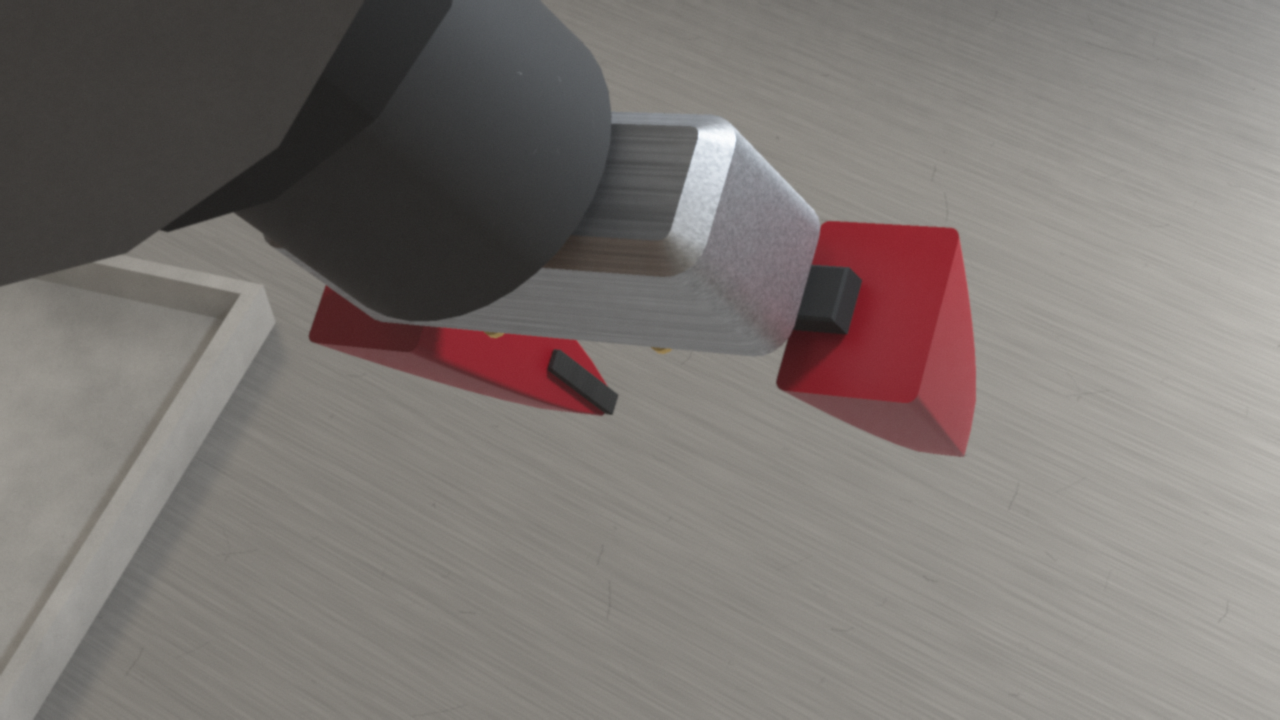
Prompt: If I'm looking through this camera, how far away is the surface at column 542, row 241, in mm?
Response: Roughly 350 mm

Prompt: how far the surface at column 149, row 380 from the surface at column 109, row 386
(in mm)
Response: Roughly 15 mm

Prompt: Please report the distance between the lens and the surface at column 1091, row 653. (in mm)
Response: Roughly 765 mm

